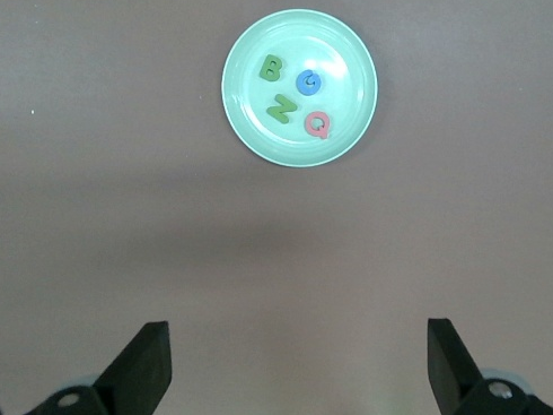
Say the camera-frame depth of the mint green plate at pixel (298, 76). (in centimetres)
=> 57.1 centimetres, roughly.
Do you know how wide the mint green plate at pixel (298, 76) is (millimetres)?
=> Probably around 196 millimetres.
